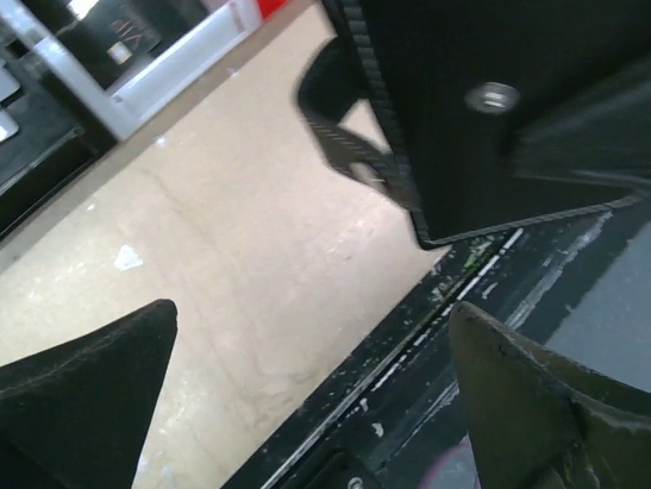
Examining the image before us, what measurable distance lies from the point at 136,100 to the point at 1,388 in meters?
0.24

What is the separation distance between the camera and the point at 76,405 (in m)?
0.09

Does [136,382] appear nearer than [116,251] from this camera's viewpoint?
Yes

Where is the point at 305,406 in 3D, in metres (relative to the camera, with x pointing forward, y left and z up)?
(0.389, 0.017, -0.135)

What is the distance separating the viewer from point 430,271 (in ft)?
1.36

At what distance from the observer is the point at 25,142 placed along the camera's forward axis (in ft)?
0.96

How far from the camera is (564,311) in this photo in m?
0.47

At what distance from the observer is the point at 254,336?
0.37 metres

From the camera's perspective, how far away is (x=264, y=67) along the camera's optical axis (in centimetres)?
34.2

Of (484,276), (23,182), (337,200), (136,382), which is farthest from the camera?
(484,276)

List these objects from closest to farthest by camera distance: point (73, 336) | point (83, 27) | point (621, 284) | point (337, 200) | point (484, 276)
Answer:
point (83, 27), point (73, 336), point (337, 200), point (484, 276), point (621, 284)

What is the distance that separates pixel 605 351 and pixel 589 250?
11.8 cm

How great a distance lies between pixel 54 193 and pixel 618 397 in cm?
29.8

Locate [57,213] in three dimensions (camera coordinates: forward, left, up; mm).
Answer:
(308, 177, 21)

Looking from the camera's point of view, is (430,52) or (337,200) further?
(337,200)

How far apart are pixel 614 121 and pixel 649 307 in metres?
0.53

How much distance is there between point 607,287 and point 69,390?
20.77 inches

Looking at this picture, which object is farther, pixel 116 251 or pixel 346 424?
pixel 346 424

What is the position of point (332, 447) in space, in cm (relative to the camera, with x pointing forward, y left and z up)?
(39.9, -0.6, -17.4)

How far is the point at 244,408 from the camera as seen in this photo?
1.215 feet

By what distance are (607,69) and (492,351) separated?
0.217ft

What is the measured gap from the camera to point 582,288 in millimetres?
471

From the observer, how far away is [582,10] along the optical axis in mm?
79
